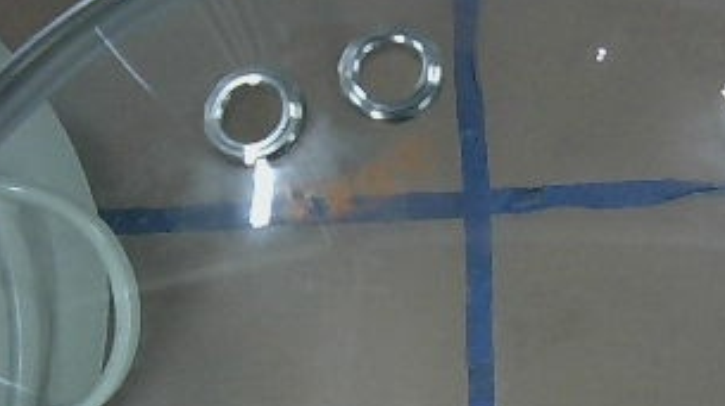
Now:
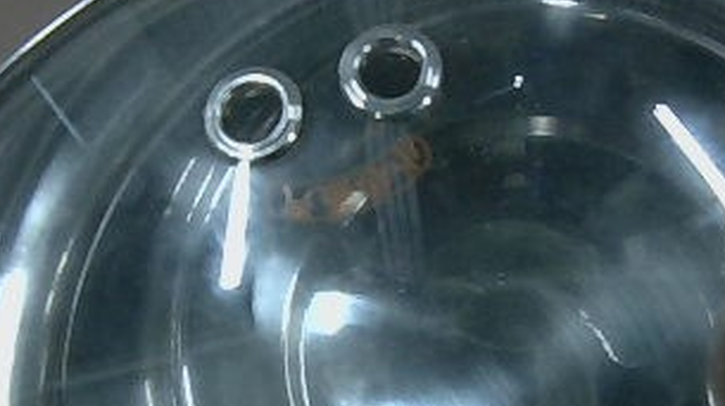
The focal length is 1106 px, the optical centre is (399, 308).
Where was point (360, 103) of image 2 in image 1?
moved
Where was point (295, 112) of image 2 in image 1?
moved
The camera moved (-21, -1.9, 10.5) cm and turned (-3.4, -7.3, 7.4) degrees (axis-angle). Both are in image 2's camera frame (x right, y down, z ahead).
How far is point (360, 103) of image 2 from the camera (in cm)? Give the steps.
Same point in image 1: it moved, so can't triangulate
Estimated depth ≈ 22.2 cm
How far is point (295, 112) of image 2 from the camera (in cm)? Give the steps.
Same point in image 1: it moved, so can't triangulate
Estimated depth ≈ 21.5 cm
